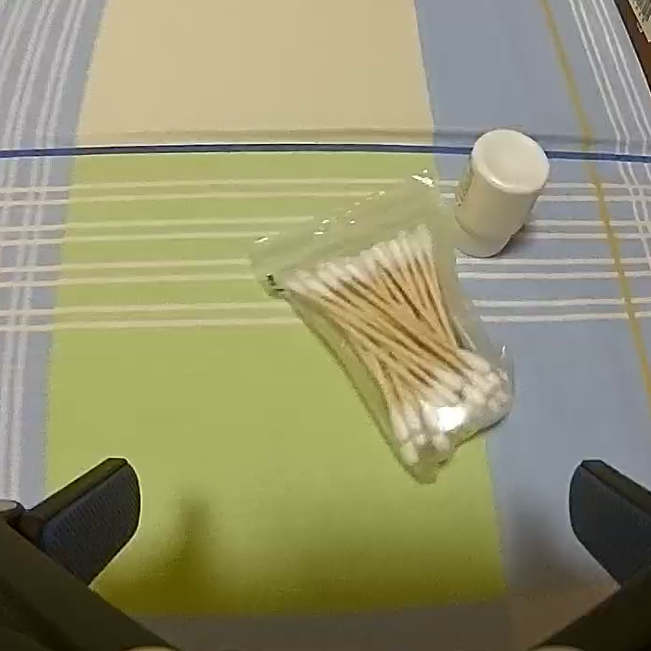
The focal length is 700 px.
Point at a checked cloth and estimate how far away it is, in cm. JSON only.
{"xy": [226, 16], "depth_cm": 29.1}
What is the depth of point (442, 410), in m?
0.213
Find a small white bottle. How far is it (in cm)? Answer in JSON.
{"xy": [500, 192], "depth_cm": 22.4}
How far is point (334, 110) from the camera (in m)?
0.277
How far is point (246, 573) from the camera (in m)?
0.202
